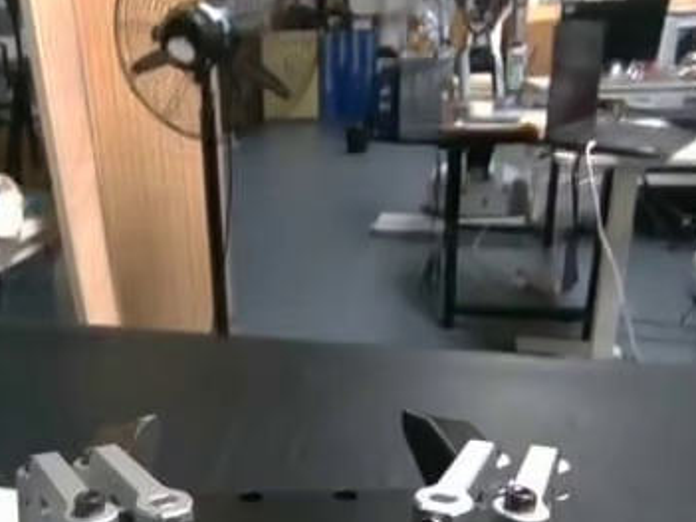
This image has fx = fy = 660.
Would you say pixel (447, 284) or pixel (363, 257) is farther from the camera? Answer: pixel (363, 257)
quick check: pixel (361, 96) or pixel (38, 290) closer to cam? Answer: pixel (38, 290)
Along the viewing direction, how far away is pixel (308, 405) in m? Just the number. Answer: 0.6
For pixel (641, 259) and pixel (665, 517), whose distance to the camera is larger? Answer: pixel (641, 259)
Quick check: how far is pixel (641, 259) from pixel (38, 290) in m? Just the number. Answer: 2.8
